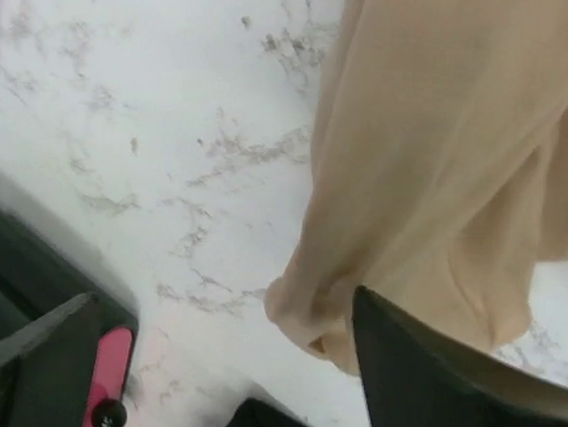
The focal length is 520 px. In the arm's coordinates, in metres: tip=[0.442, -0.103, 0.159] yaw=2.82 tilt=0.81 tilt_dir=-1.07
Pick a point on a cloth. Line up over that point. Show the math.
Cloth: at (460, 159)
Spot straight below the gripper: (409, 190)
Error right in the picture ~ 0.044 m
Error up in the picture ~ 0.038 m
Picture right, in the arm's axes = (cos(yaw), sin(yaw)) = (cos(2.82), sin(2.82)) = (-0.949, 0.316)
Picture up, in the arm's axes = (-sin(yaw), cos(yaw)) = (-0.316, -0.949)
Move = error right * picture right + error up * picture up = 0.044 * (-0.949, 0.316) + 0.038 * (-0.316, -0.949) = (-0.054, -0.022) m
New position = tip + move = (0.442, -0.103) + (-0.054, -0.022) = (0.388, -0.125) m
Distance to move = sqrt((-0.054)**2 + (-0.022)**2) = 0.058 m
Lined up before the move (within 0.02 m)? 0.058 >= 0.02, so no
